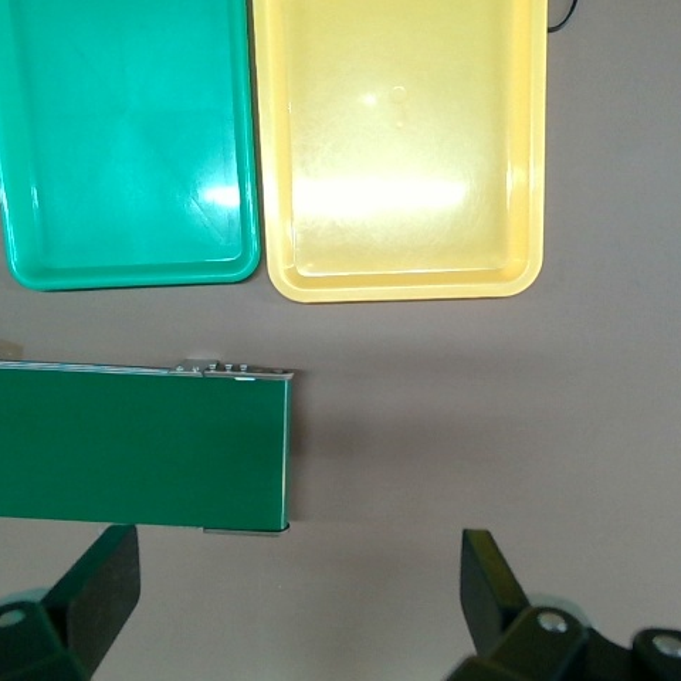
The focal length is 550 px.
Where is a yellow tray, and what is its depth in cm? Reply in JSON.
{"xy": [402, 107], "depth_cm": 53.2}
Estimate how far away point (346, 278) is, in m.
0.554
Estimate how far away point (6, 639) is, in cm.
10.0
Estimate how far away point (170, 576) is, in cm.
61.4
